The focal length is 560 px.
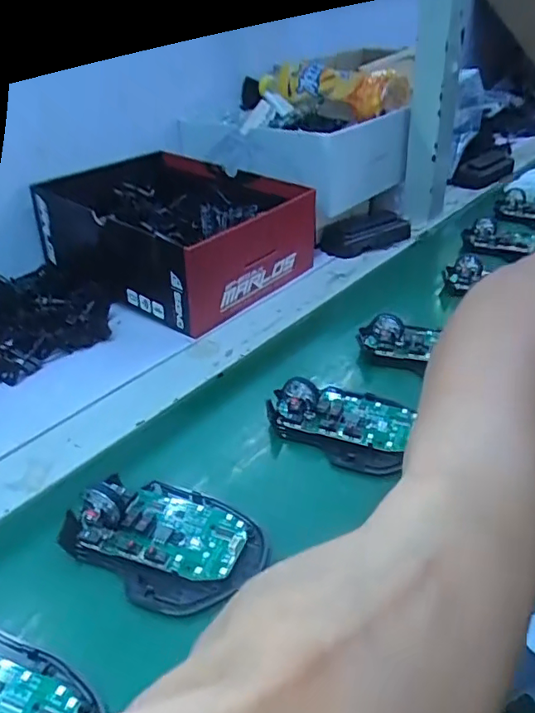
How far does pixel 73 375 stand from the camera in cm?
48.4

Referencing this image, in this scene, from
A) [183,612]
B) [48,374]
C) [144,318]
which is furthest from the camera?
[144,318]

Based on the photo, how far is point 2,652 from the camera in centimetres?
27.3

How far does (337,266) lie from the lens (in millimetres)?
617

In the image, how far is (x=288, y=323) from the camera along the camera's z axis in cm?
52.6

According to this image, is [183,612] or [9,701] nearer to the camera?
[9,701]

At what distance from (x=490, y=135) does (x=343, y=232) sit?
55.9 cm

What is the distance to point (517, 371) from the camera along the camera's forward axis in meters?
0.24

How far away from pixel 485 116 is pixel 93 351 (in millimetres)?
929

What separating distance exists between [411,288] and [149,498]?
395 millimetres

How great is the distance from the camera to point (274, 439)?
39.5 centimetres

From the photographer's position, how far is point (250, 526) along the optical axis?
32.3 centimetres

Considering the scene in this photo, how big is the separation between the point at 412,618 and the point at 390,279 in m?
0.51

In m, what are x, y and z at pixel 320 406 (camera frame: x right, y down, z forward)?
(0.037, 0.035, 0.394)

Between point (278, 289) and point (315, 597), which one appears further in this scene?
point (278, 289)

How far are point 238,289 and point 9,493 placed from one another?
26.6cm

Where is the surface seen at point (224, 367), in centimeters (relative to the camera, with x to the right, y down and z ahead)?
(-3.7, 0.9, 47.9)

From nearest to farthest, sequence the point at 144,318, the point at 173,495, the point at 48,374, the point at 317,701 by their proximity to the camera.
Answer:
the point at 317,701 < the point at 173,495 < the point at 48,374 < the point at 144,318

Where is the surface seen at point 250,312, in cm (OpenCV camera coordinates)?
(-1.6, -4.3, 54.4)

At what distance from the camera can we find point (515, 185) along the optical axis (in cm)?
72.1

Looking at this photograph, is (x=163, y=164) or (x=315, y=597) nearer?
(x=315, y=597)

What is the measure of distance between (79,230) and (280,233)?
0.20 m

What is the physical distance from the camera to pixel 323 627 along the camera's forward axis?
13.8cm
